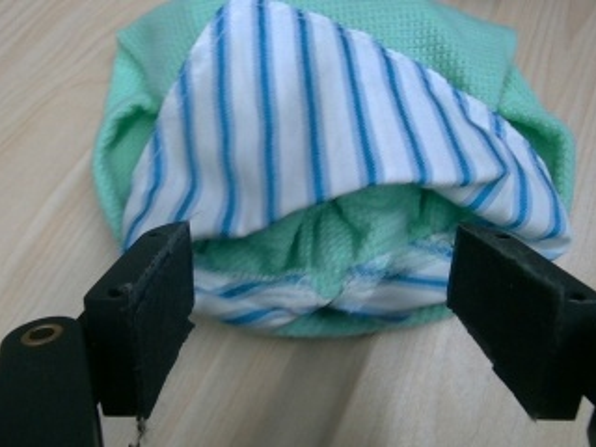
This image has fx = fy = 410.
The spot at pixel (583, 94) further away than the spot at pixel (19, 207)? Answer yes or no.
Yes.

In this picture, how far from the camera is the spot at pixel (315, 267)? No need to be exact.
Approx. 13 cm.

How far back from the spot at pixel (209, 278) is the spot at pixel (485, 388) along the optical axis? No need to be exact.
Approx. 2 cm.

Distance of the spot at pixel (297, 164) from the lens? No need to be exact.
Approx. 12 cm.

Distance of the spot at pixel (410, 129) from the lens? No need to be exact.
Approx. 11 cm.

